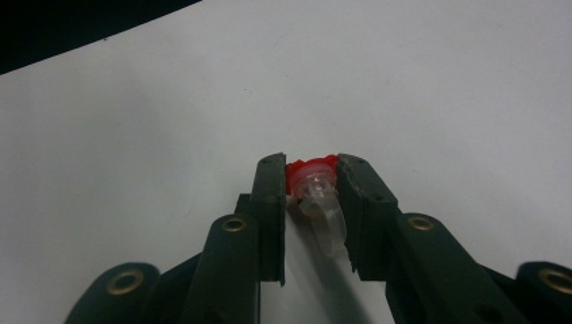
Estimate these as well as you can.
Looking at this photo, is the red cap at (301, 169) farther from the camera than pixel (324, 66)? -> no
